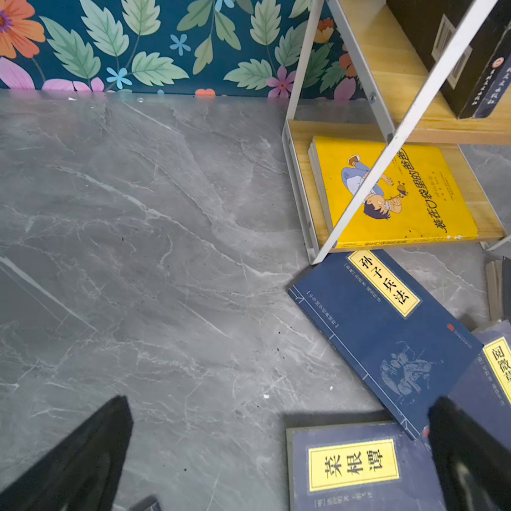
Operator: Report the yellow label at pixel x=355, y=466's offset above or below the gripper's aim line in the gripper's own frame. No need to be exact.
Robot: Down 0.22 m
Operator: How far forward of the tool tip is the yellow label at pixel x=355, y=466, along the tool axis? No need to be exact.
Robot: 0.10 m
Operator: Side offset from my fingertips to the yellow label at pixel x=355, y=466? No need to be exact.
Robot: Right 0.07 m
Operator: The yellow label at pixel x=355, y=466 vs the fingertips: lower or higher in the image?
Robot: Lower
